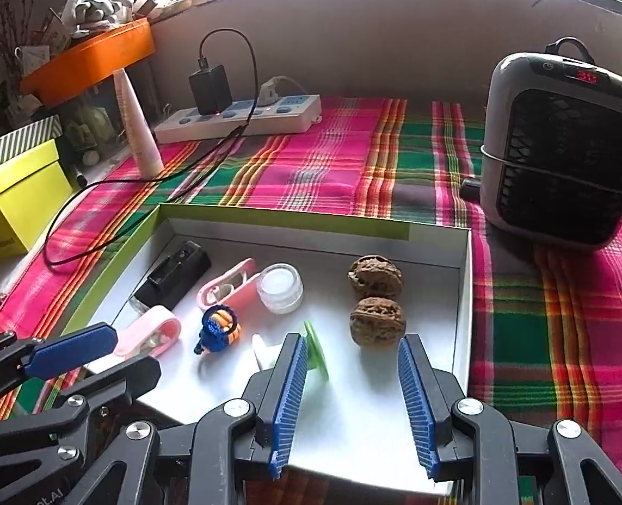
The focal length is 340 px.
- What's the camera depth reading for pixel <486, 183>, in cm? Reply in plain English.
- Estimated at 20.7 cm.
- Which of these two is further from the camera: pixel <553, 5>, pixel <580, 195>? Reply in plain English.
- Pixel <553, 5>, it's more distant.
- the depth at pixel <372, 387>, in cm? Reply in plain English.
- About 16.2 cm.
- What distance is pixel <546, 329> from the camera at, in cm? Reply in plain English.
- The camera is 16.1 cm from pixel <546, 329>.
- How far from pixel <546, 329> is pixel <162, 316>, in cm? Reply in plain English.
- Somewhere around 23.6 cm.
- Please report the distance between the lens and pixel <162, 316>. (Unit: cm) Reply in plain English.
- Looks like 19.4 cm.
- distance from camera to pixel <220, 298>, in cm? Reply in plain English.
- Around 21.0 cm.
